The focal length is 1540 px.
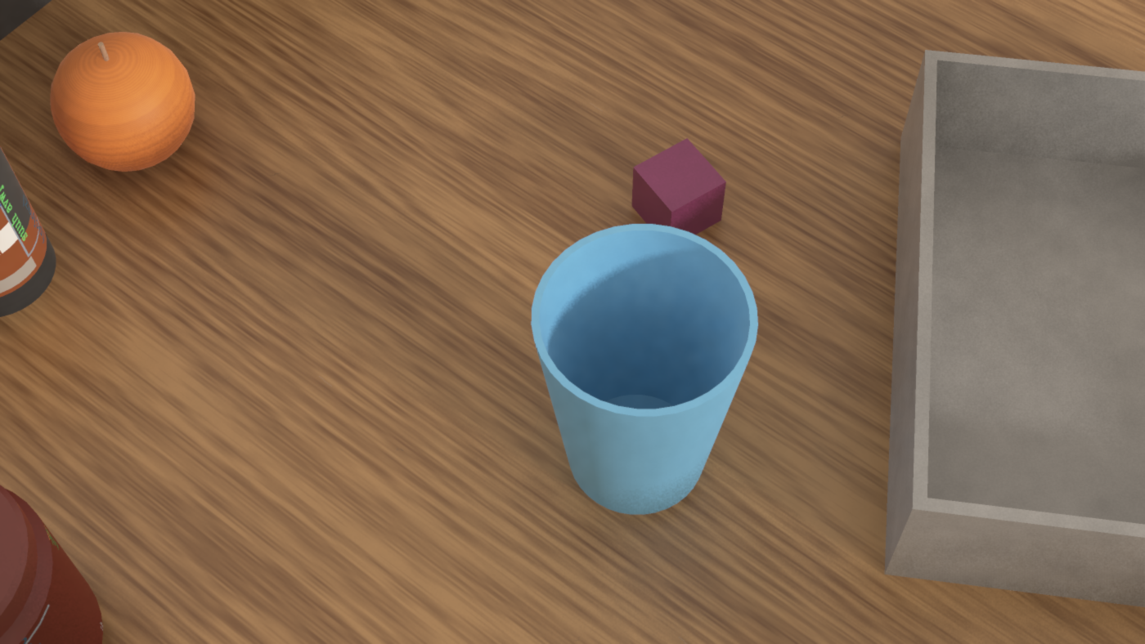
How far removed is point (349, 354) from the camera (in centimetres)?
69.7

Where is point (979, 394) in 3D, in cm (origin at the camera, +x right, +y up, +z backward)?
(17.9, -3.2, -68.0)

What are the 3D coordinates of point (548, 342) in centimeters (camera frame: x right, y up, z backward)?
(-0.9, -0.8, -59.6)

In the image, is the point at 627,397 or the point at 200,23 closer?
the point at 627,397

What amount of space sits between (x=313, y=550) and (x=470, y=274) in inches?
5.96

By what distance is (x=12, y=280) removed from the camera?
694 mm

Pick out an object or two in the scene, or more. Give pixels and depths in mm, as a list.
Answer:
- cup (642, 352): 656 mm

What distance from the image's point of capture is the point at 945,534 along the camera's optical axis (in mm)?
600

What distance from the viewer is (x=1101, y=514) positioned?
0.650m

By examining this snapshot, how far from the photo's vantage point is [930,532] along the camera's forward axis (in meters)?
0.600

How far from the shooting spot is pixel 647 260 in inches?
23.97

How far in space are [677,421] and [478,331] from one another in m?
0.167

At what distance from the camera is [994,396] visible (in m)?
0.680

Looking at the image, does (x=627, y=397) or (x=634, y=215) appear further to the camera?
(x=634, y=215)

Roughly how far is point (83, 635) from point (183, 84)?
0.266 metres

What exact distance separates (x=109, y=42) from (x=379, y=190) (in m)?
0.142

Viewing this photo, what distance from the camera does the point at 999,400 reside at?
0.679m
